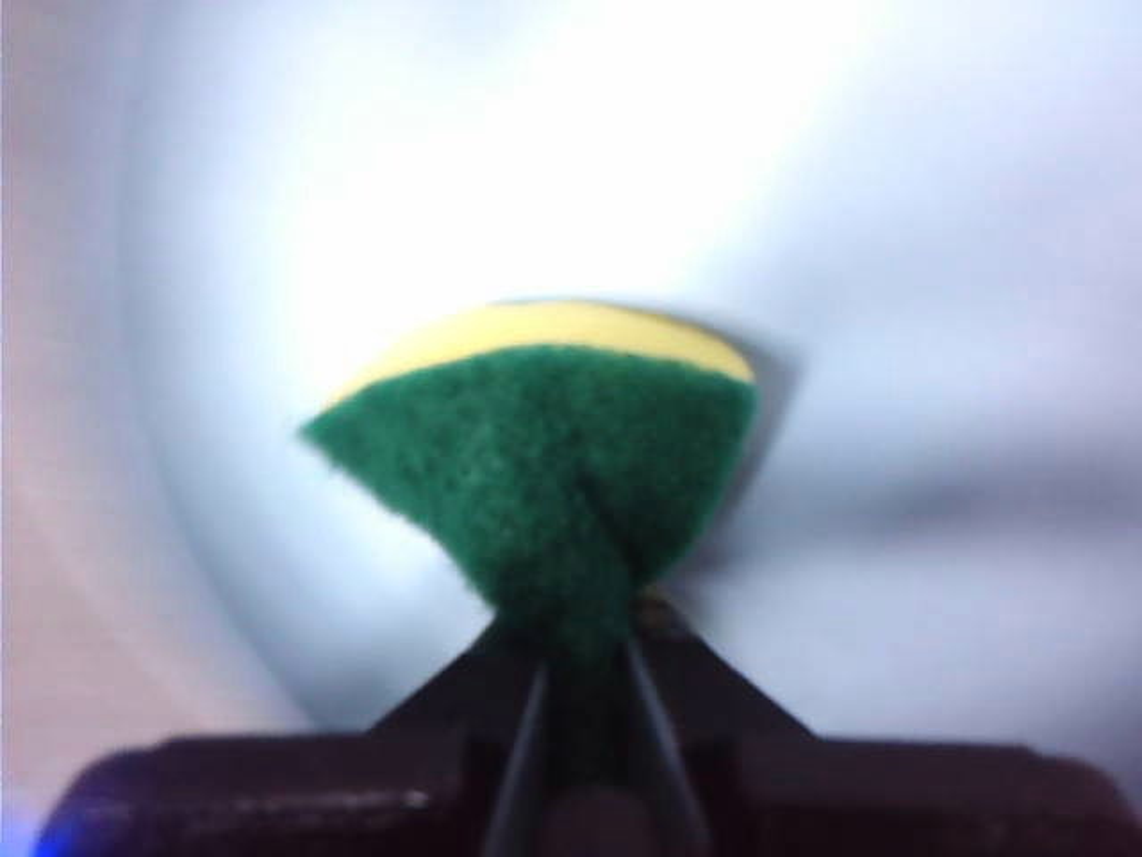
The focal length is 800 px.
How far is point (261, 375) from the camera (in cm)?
13.7
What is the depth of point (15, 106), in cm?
12.0
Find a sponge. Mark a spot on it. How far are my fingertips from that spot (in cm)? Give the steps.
Where the fingertips would meet: at (584, 581), depth ≈ 13.4 cm
Sponge: at (557, 436), depth ≈ 11.7 cm
Forward = object depth - fingertip depth = 11.7 - 13.4 = -1.7 cm
Right of the fingertips ≈ -0.4 cm
Down from the fingertips ≈ -2.4 cm
Total distance = √(forward² + right² + down²) = √((-1.7)² + (-0.4)² + (-2.4)²) = 3.0 cm
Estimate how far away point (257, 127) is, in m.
0.123
